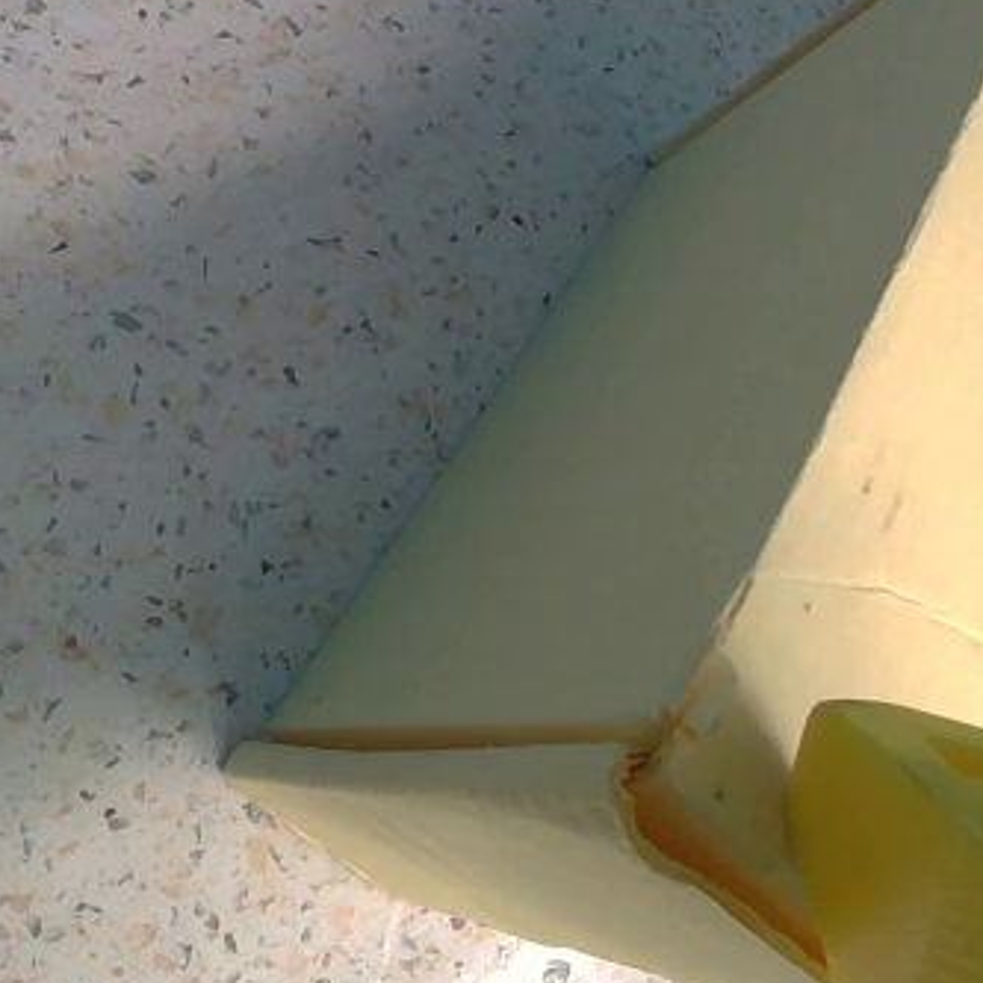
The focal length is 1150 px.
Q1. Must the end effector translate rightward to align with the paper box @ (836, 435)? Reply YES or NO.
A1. YES

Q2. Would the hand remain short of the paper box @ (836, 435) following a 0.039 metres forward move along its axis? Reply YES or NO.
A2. NO

